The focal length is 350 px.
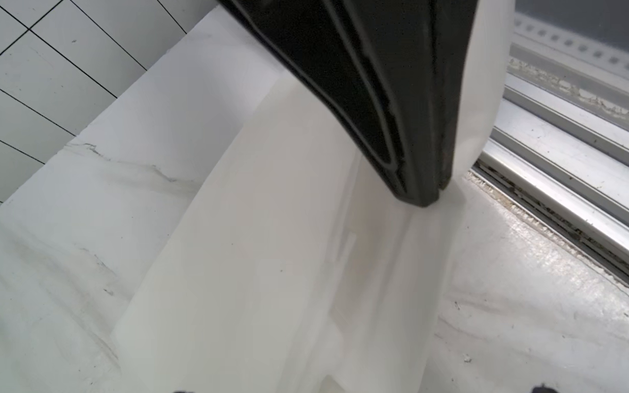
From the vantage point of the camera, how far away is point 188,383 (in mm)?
233

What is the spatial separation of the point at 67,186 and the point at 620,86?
1.661 feet

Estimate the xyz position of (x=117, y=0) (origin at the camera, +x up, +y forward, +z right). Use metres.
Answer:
(0.245, 0.496, -0.260)

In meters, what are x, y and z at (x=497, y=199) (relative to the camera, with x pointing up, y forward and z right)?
(-0.002, 0.197, 0.109)

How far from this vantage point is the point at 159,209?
0.325 meters

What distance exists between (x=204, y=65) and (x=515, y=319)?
14.86 inches

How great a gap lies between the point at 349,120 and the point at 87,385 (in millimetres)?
294

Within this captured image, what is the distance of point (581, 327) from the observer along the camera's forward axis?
152mm

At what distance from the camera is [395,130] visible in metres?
0.079

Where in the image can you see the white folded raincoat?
(279, 271)

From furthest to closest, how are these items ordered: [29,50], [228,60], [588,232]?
[29,50], [228,60], [588,232]

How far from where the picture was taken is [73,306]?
31.7cm

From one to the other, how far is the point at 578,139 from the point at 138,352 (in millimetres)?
322

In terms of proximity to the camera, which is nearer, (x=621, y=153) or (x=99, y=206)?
(x=621, y=153)

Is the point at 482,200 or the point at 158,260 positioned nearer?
the point at 482,200

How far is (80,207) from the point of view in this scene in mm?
381

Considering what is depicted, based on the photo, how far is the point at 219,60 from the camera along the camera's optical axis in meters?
0.393

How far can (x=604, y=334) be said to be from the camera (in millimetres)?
148
